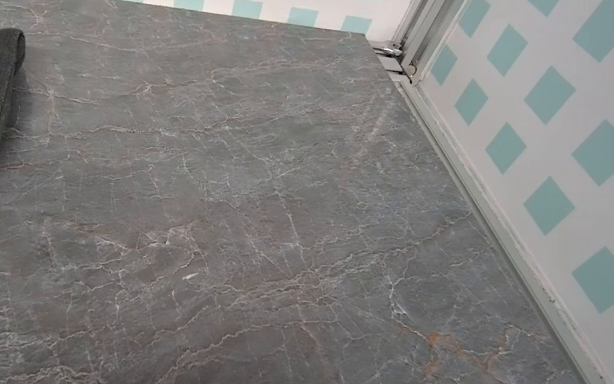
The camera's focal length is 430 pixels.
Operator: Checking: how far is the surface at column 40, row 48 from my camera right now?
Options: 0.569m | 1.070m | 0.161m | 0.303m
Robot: 0.303m
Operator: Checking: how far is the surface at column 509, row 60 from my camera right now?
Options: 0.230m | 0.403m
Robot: 0.403m
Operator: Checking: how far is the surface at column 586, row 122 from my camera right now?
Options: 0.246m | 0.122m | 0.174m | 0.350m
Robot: 0.350m
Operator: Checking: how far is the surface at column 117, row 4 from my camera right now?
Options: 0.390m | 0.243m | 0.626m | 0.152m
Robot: 0.390m
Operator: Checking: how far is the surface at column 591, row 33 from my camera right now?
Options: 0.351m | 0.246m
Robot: 0.351m
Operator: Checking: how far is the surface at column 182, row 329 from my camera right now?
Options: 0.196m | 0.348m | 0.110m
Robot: 0.196m
